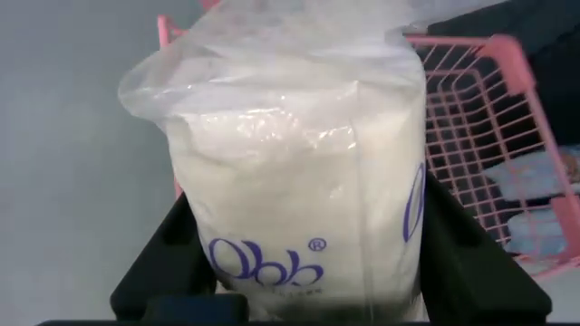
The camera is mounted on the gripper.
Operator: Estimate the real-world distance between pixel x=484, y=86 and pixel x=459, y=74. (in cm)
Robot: 5
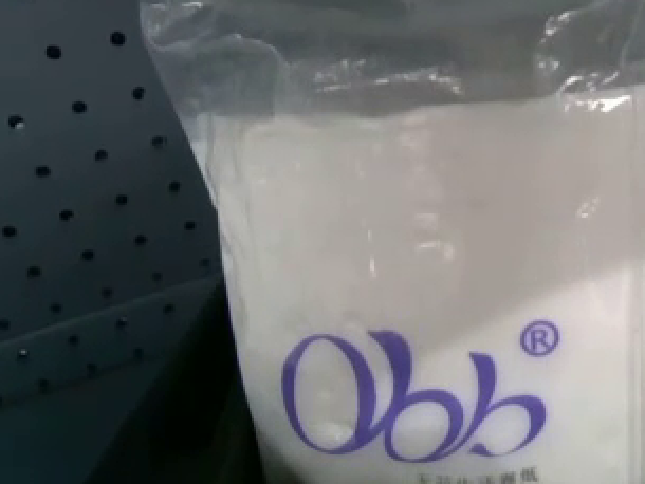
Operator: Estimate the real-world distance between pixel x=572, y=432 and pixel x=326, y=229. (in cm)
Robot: 4
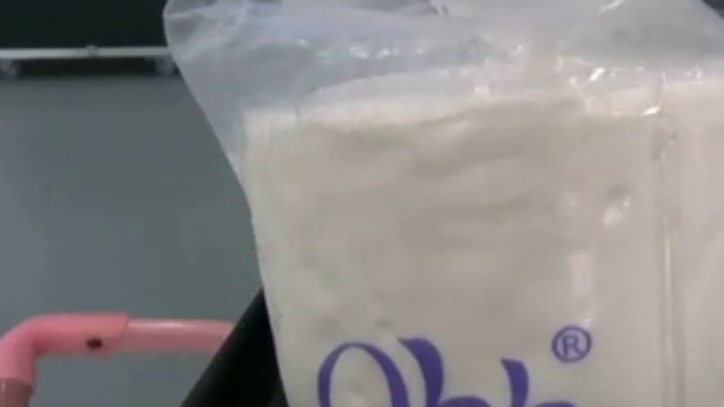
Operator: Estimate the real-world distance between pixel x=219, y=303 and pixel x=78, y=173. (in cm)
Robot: 67
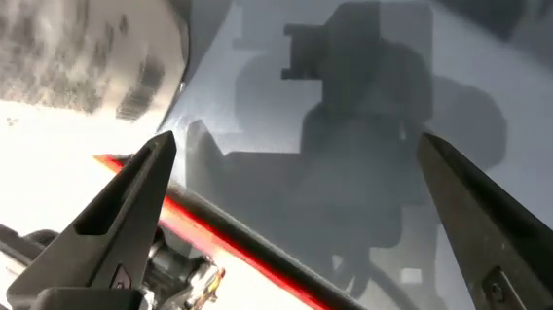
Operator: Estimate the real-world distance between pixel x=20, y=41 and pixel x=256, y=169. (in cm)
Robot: 10
